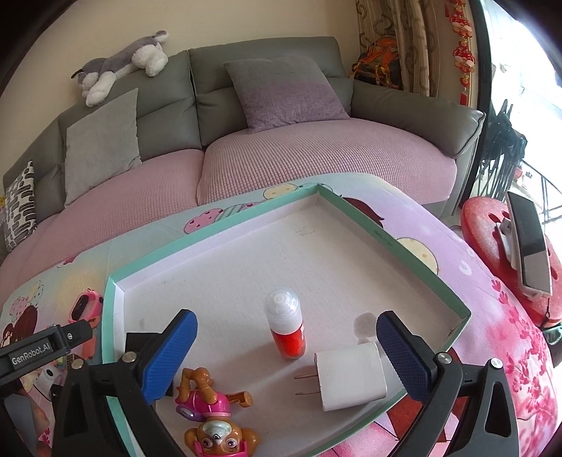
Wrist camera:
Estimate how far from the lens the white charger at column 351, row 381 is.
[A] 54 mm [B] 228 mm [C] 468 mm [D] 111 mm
[D]

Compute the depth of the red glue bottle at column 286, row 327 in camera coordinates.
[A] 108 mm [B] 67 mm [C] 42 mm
[A]

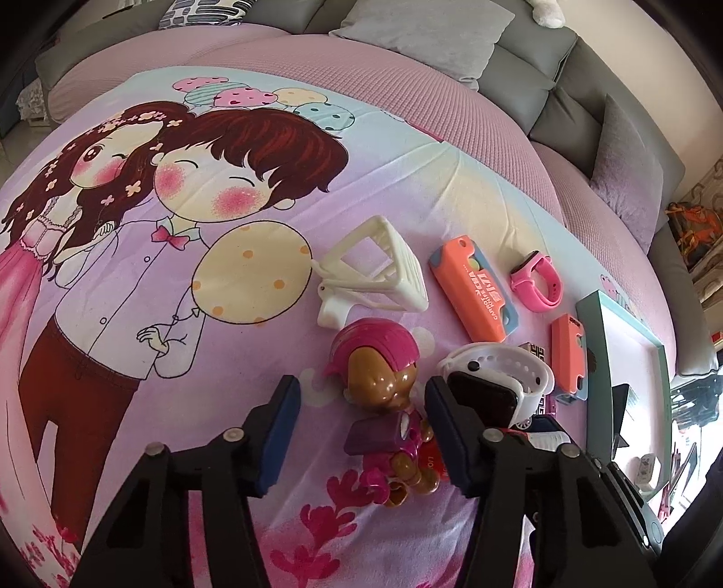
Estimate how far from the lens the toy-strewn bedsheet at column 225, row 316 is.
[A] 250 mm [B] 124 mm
[B]

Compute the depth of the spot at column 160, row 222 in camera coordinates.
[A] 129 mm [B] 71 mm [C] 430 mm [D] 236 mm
[A]

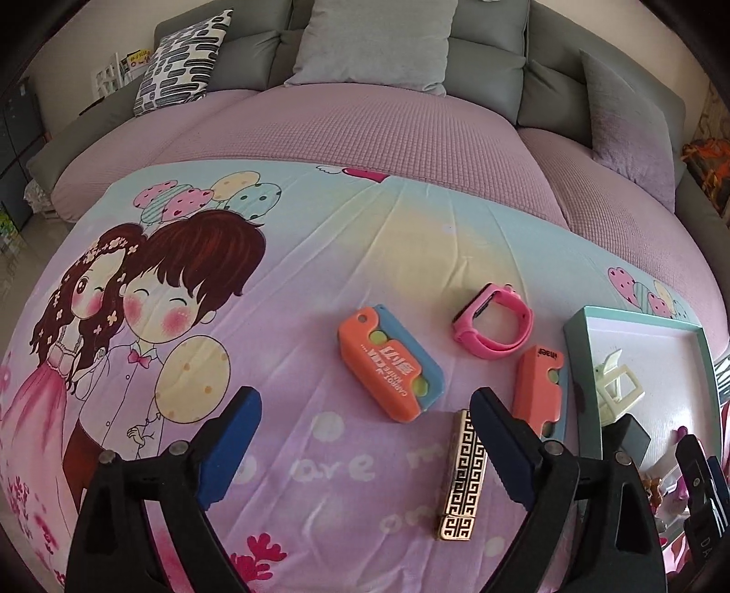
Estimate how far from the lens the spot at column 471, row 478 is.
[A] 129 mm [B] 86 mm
[A]

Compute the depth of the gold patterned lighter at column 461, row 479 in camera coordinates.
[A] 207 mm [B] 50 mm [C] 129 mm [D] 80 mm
[C]

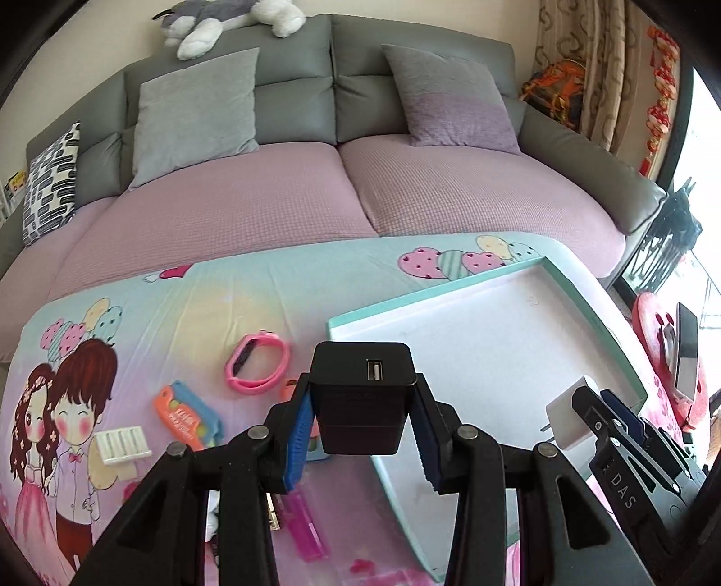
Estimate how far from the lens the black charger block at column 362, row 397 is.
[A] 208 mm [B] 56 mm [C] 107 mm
[C]

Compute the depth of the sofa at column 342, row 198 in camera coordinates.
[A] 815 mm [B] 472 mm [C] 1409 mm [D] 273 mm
[B]

